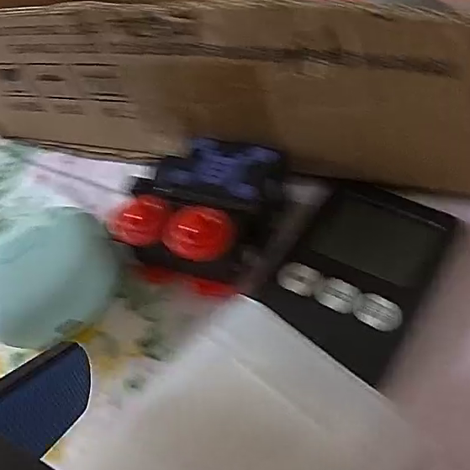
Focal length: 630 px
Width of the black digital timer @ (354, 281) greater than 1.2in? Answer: Yes.
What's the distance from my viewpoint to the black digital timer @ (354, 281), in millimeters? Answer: 202mm.
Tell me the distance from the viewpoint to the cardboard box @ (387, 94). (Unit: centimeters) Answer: 19.0cm.
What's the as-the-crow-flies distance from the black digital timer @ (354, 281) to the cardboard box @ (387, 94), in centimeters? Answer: 6.1cm.
